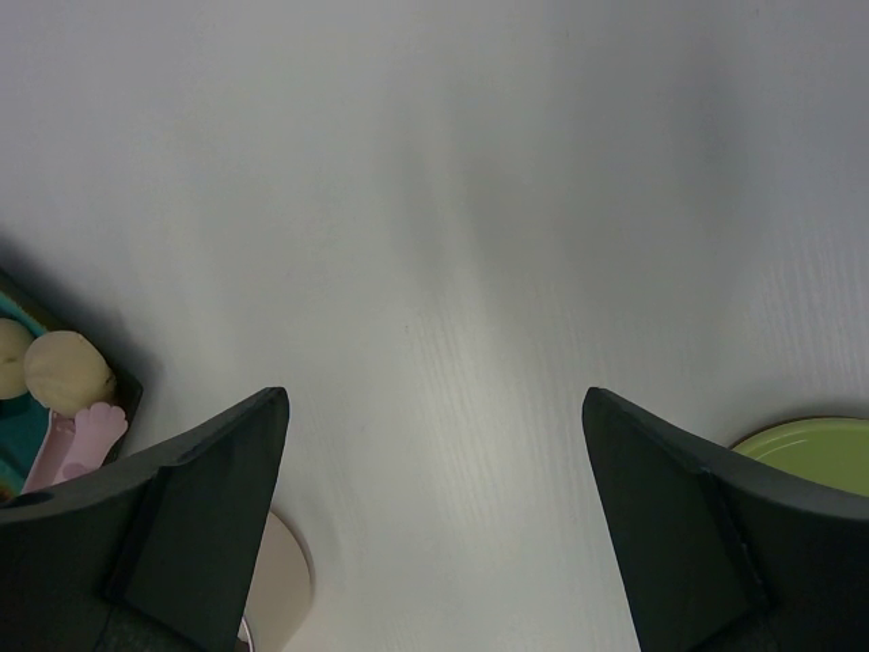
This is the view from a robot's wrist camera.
- Does the beige ball located at 68,376 sit on the left-hand side of the gripper in this picture? Write 1 for yes and 0 for no.
- 1
- If we only count the gripper's forward direction, how far is the beige ball located at 68,376 from the fingertips (inches)?
- 4.4 inches
